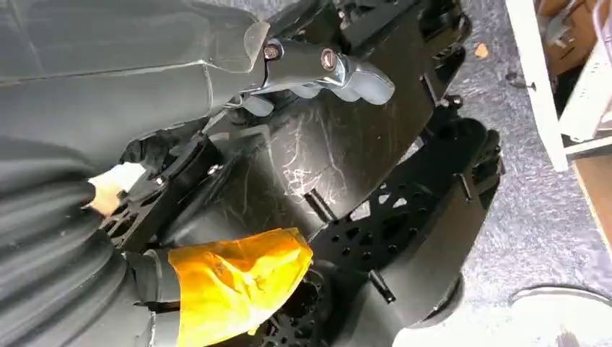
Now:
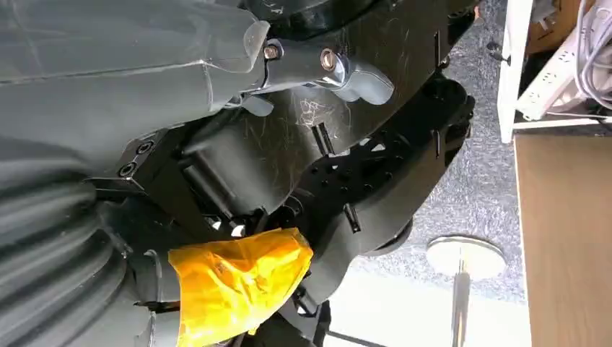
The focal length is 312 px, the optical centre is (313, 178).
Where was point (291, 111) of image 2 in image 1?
[276, 183]
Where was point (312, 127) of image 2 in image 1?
[305, 195]
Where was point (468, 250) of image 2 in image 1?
[565, 304]
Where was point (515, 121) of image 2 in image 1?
[565, 145]
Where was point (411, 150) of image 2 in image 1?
[435, 199]
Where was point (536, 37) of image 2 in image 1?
[557, 57]
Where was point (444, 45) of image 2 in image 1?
[437, 86]
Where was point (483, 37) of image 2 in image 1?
[500, 70]
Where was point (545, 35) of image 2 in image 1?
[568, 53]
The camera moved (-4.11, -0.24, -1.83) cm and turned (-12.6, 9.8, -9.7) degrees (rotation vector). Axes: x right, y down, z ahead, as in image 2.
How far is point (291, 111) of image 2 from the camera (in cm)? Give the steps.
In image 1: (276, 183)
Lens distortion: small
With the camera's turn undone = (276, 183) rotated by (12.6, -9.8, 9.7) degrees = (224, 101)
Disparity in x = 224 − 291 = -67 px
Pixels from centre = 224 − 313 = -89 px
Depth = (focal length × move right − pixels from centre × move ahead) / disparity = (312 × (-4.11) − (-89) × (-1.83)) / (-67) = (-1282.32 − 162.87) / (-67) = -1445.19 / (-67) = 21.6 cm
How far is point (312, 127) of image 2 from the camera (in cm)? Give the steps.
In image 1: (305, 195)
Lens distortion: small
With the camera's turn undone = (305, 195) rotated by (12.6, -9.8, 9.7) degrees = (253, 119)
Disparity in x = 253 − 312 = -59 px
Pixels from centre = 253 − 313 = -60 px
Depth = (focal length × move right − pixels from centre × move ahead) / disparity = (312 × (-4.11) − (-60) × (-1.83)) / (-59) = (-1282.32 − 109.8) / (-59) = -1392.12 / (-59) = 23.6 cm
